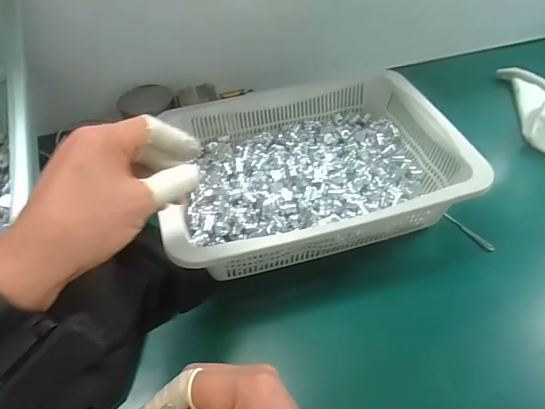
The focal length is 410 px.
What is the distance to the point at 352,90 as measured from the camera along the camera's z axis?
0.544 meters

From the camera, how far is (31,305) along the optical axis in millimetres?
218

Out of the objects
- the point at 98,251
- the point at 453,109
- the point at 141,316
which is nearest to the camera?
the point at 98,251

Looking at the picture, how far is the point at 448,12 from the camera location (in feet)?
2.324

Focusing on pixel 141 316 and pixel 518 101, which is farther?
pixel 518 101

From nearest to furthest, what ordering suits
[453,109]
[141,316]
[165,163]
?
[165,163] → [141,316] → [453,109]

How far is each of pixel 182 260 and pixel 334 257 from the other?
0.780 feet

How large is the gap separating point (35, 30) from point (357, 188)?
1.423 ft

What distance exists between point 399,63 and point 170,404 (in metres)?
0.705

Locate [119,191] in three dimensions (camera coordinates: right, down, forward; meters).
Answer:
(-0.094, -0.008, 0.249)

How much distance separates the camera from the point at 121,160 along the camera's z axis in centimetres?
26.2

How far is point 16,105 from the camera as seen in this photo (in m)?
0.386

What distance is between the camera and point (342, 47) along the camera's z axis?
785 mm

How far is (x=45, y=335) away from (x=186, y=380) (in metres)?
0.085

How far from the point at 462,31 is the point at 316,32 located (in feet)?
0.851

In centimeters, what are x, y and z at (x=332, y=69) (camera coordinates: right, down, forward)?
(11.9, -26.8, 80.3)

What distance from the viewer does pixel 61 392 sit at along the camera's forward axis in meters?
0.339

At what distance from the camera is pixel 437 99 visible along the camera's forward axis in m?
0.703

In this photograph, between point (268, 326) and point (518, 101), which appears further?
point (518, 101)

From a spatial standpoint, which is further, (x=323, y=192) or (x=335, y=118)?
(x=335, y=118)

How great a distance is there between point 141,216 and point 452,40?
0.685 m

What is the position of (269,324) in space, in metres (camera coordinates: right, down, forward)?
(-0.004, 0.160, 0.543)

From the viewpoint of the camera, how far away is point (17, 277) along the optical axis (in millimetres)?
210
